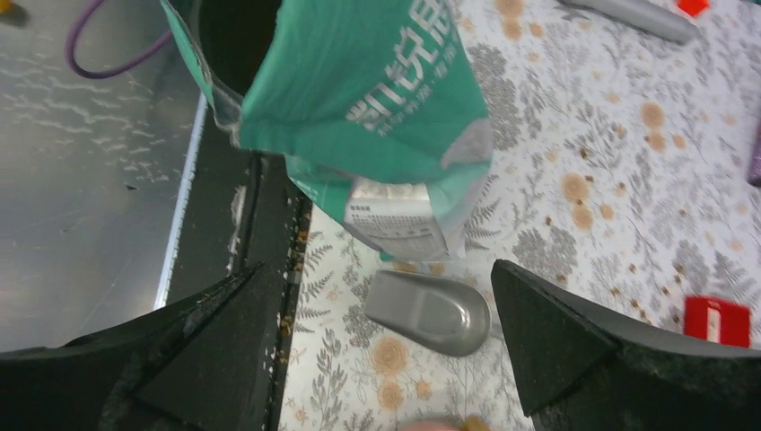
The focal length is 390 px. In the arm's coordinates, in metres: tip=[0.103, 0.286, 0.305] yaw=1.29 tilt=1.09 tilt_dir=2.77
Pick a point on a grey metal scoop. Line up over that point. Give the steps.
Grey metal scoop: pixel (429, 307)
Spot straight below the gripper: (338, 289)
Offset right in the picture ≈ 0.104 m
Offset up in the picture ≈ -0.020 m
Picture right, in the arm's axes = (cos(yaw), sin(yaw)) = (cos(1.29), sin(1.29)) = (0.277, 0.961)
Picture up, in the arm's axes = (-sin(yaw), cos(yaw)) = (-0.961, 0.277)
Move = offset right × picture right + offset up × picture up = 0.104 × (0.277, 0.961) + (-0.020) × (-0.961, 0.277) = (0.048, 0.094) m
Target = tip + move = (0.103, 0.286) + (0.048, 0.094) = (0.151, 0.380) m
Length of the move = √(0.048² + 0.094²) = 0.106 m
Lined up already (within 0.02 m)? 0.106 ≥ 0.02, so no
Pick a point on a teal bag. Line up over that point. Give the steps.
Teal bag: pixel (336, 81)
Spot straight below the gripper: (338, 289)
Offset right in the picture ≈ -0.020 m
Offset up in the picture ≈ 0.059 m
Picture right, in the arm's axes = (cos(yaw), sin(yaw)) = (cos(1.29), sin(1.29)) = (0.277, 0.961)
Picture up, in the arm's axes = (-sin(yaw), cos(yaw)) = (-0.961, 0.277)
Move = offset right × picture right + offset up × picture up = -0.020 × (0.277, 0.961) + 0.059 × (-0.961, 0.277) = (-0.062, -0.003) m
Target = tip + move = (0.103, 0.286) + (-0.062, -0.003) = (0.041, 0.283) m
Length of the move = √((-0.062)² + (-0.003)²) = 0.062 m
Lined up already (within 0.02 m)? 0.062 ≥ 0.02, so no
